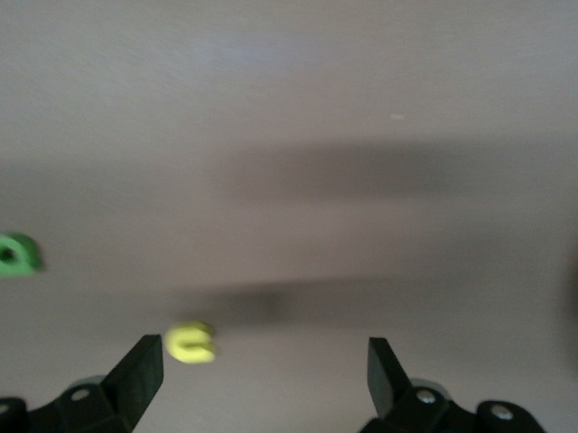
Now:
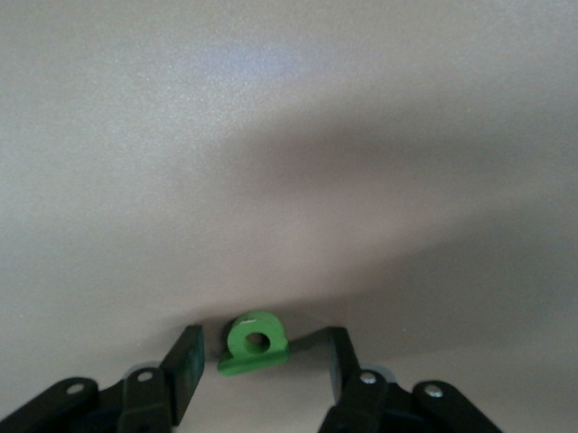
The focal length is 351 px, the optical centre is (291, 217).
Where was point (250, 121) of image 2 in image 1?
[19, 95]
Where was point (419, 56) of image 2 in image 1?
[143, 81]
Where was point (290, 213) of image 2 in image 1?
[45, 169]
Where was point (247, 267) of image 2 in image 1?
[10, 201]
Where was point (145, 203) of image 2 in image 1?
out of view
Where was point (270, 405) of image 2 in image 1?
[21, 309]
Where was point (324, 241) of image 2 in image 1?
[69, 195]
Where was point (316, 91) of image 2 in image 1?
[69, 87]
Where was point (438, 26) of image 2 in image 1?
[157, 65]
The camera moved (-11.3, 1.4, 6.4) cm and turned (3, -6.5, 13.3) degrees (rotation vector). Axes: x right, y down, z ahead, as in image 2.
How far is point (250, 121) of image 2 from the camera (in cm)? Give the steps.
Match in image 1: (19, 95)
Lens distortion: small
Without the rotation = (19, 95) rotated by (-3, 6.5, -13.3) degrees = (64, 179)
Parallax in x = 64 - 250 = -186 px
Pixels from centre = 64 - 291 = -227 px
Depth = (focal length × move right - pixels from centre × move ahead) / parallax = (351 × (-11.3) - (-227) × 6.4) / (-186) = (-3966.3 - (-1452.8)) / (-186) = -2513.5 / (-186) = 13.5 cm
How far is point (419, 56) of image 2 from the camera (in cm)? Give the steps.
Match in image 1: (143, 81)
Lens distortion: small
Without the rotation = (143, 81) rotated by (-3, 6.5, -13.3) degrees = (166, 138)
Parallax in x = 166 - 419 = -253 px
Pixels from centre = 166 - 291 = -125 px
Depth = (focal length × move right - pixels from centre × move ahead) / parallax = (351 × (-11.3) - (-125) × 6.4) / (-253) = (-3966.3 - (-800)) / (-253) = -3166.3 / (-253) = 12.5 cm
